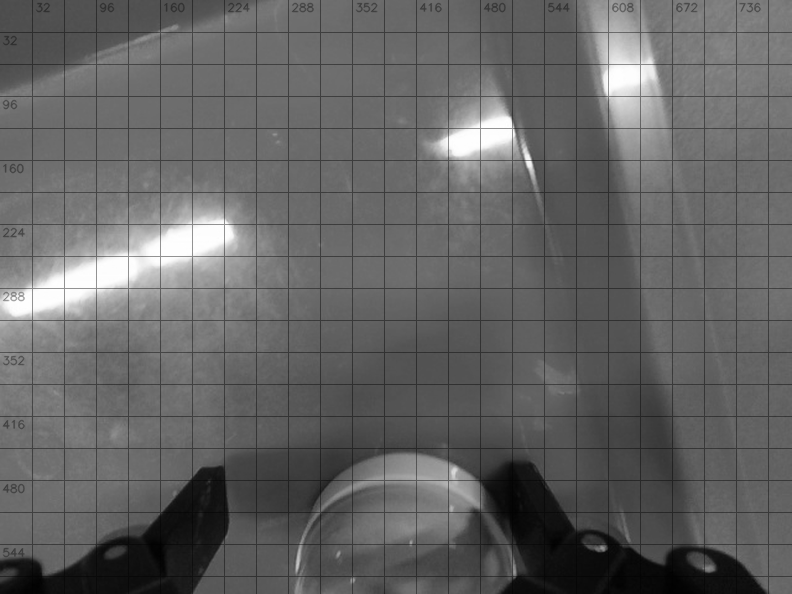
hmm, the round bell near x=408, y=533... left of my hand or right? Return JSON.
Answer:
{"result": "right"}
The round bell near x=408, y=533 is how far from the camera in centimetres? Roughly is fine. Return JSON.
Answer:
{"result_cm": 12}
